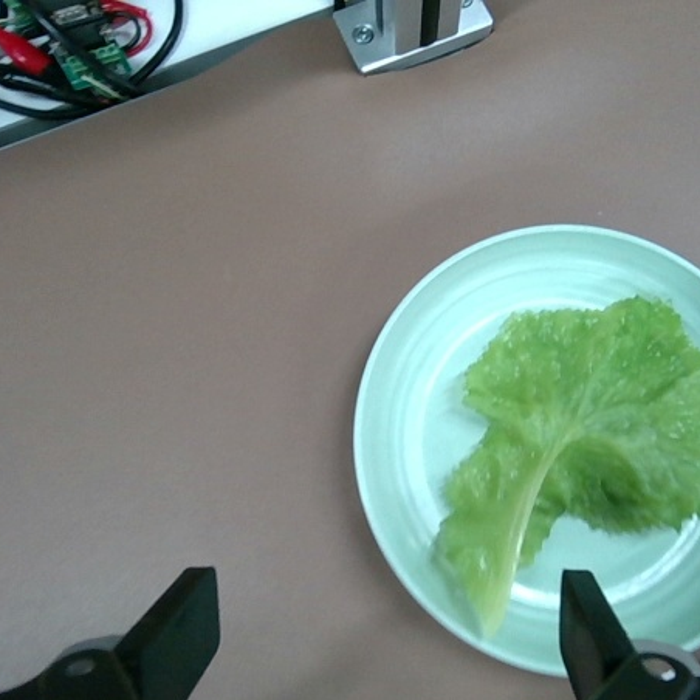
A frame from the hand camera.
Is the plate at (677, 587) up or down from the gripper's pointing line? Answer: In the tool frame, the vertical direction toward the plate at (677, 587) is down.
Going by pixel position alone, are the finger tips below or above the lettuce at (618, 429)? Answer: The finger tips appear below the lettuce at (618, 429) in the picture.
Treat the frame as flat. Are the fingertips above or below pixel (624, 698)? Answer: In the frame, the fingertips are above pixel (624, 698).
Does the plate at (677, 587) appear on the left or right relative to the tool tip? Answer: The plate at (677, 587) is positioned to the gripper's right.
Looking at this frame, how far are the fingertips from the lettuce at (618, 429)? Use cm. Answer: The lettuce at (618, 429) sits 14.2 cm from the gripper's fingertips.
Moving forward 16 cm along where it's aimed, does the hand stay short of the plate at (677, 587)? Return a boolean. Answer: False
